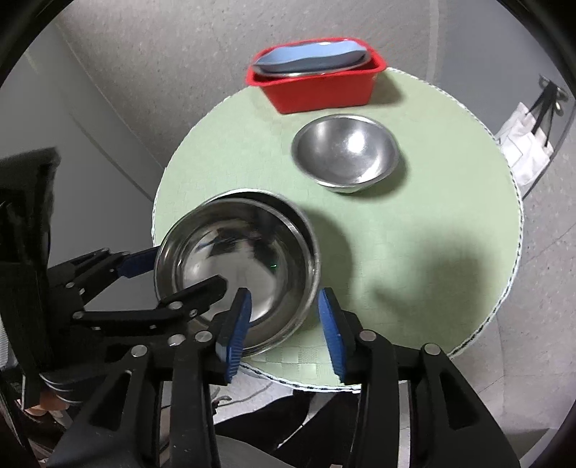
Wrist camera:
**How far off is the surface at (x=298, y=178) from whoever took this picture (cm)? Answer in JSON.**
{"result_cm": 25.4}

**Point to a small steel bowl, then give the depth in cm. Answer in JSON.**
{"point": [345, 151], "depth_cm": 24.5}

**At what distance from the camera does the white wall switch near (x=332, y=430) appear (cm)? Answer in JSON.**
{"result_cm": null}

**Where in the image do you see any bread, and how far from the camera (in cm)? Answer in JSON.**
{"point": null, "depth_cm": null}

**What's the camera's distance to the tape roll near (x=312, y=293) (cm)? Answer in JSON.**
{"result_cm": null}

